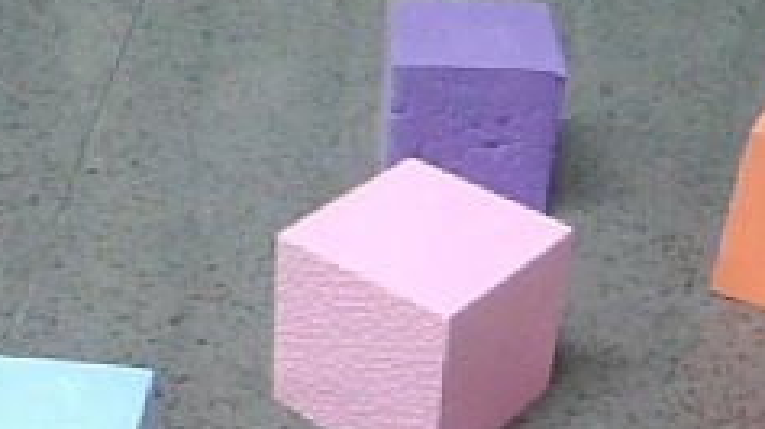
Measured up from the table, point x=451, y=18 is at six centimetres.
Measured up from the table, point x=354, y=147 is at zero centimetres.
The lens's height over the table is twenty-nine centimetres.
